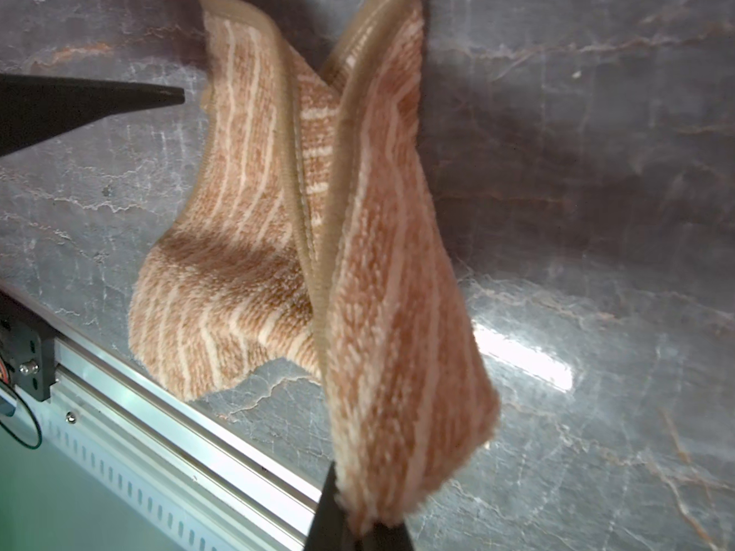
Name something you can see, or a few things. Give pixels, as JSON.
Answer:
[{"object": "dishcloth", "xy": [346, 264]}]

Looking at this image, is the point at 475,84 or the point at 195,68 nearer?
the point at 475,84

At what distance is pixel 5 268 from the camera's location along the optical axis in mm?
294

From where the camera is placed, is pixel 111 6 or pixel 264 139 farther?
pixel 111 6

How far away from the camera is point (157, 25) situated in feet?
0.614

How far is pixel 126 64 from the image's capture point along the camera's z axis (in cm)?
20.0

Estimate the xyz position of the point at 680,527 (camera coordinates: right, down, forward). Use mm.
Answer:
(125, 95, 157)

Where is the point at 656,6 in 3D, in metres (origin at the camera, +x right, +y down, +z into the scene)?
(0.091, -0.079, 0.120)

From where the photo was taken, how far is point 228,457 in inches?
9.78

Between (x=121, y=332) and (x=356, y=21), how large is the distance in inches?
9.52

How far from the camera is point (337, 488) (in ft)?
0.253

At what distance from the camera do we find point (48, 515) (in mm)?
371

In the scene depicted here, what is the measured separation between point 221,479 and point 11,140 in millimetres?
229

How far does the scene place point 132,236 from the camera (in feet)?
0.756

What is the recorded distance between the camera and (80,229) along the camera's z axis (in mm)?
247

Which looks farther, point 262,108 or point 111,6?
point 111,6

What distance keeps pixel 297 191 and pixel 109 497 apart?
332 mm

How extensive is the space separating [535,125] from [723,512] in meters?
0.155
